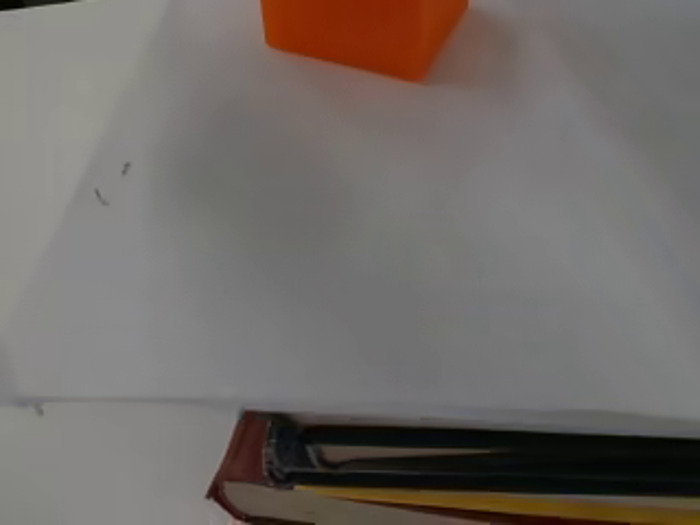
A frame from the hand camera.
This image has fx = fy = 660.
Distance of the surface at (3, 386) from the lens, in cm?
23.9
